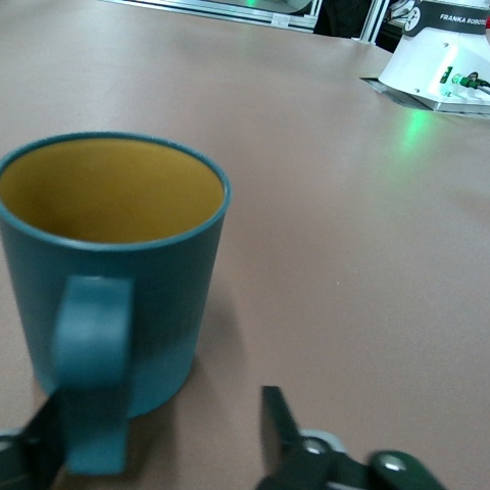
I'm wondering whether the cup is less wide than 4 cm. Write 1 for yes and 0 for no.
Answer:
0
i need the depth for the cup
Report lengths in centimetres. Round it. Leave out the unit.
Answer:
18
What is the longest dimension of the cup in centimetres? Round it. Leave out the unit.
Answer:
12
